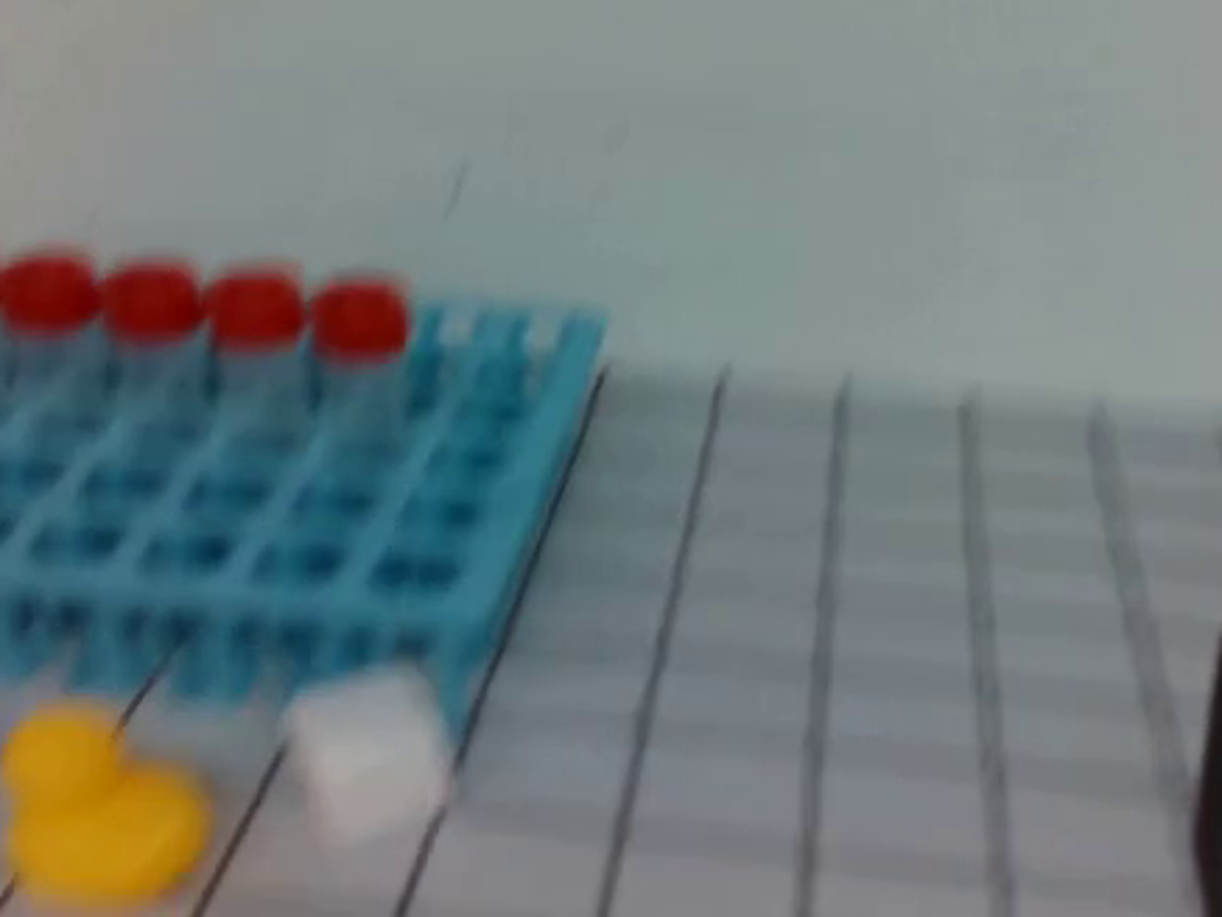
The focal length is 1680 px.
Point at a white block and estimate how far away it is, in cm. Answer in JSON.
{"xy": [367, 733], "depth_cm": 43.2}
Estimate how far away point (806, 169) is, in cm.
64.8
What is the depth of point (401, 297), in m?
0.51
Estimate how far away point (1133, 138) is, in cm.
62.3
